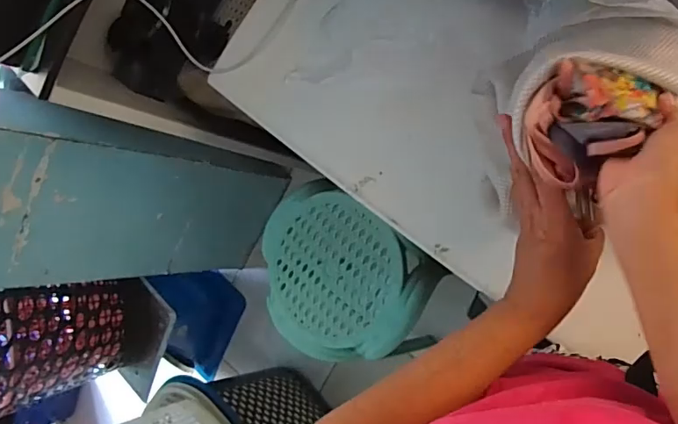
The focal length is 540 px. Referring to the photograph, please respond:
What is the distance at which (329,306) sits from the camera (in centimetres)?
95.1

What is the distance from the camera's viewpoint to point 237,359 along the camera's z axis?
1.682 metres

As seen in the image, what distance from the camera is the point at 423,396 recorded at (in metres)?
0.368

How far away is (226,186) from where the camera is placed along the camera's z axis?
4.773 feet

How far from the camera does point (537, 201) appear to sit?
0.390m

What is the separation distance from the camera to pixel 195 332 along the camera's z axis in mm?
1753

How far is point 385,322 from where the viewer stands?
0.905 metres

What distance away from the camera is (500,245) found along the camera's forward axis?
0.538 meters

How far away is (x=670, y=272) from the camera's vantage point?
28.4 centimetres
